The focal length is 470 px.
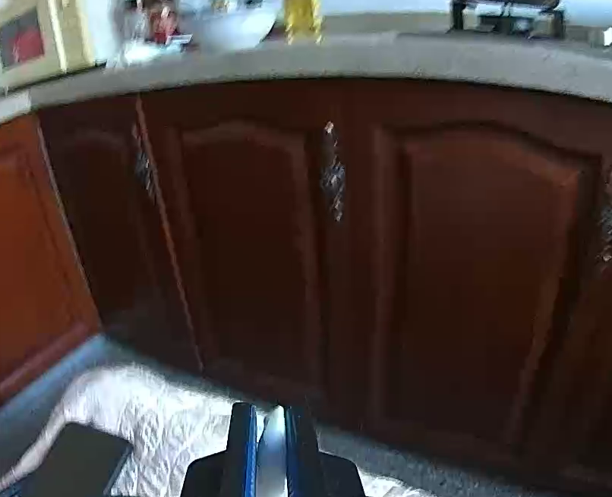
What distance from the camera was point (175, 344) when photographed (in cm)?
111.5

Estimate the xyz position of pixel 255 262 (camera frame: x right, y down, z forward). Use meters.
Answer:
(-0.093, 0.025, 0.859)

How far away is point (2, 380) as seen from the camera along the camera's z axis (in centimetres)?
100.0

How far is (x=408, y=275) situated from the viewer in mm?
713

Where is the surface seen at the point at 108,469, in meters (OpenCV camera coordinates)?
(-0.151, 0.169, 0.309)

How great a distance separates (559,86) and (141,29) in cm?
99.2

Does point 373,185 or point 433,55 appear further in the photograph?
point 373,185

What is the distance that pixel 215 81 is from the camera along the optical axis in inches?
27.57

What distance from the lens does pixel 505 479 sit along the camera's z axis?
796mm

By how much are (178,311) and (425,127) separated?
706 mm

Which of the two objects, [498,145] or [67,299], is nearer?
[498,145]

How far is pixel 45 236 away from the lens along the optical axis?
1.067 m

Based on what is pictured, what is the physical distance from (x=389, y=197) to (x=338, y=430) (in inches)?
21.87

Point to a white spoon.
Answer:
[272, 469]

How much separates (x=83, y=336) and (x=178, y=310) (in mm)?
424

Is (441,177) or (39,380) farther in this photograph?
(39,380)

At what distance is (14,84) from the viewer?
1.209m

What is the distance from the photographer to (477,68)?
507mm
